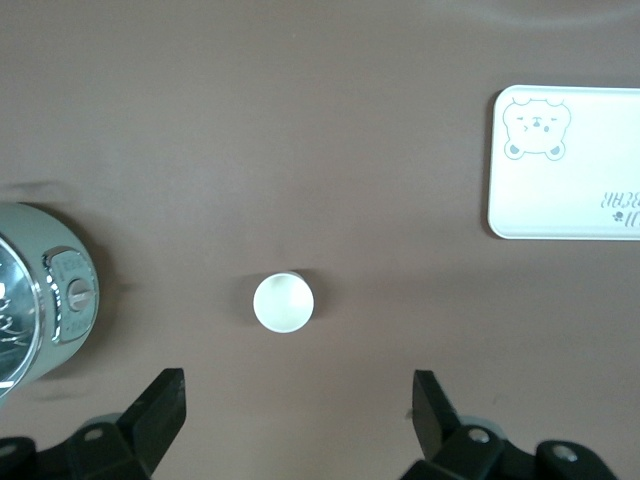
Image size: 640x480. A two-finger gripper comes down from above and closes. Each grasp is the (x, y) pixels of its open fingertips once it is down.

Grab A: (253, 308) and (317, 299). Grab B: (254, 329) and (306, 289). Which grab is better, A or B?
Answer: A

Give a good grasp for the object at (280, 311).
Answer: [[252, 290], [316, 306]]

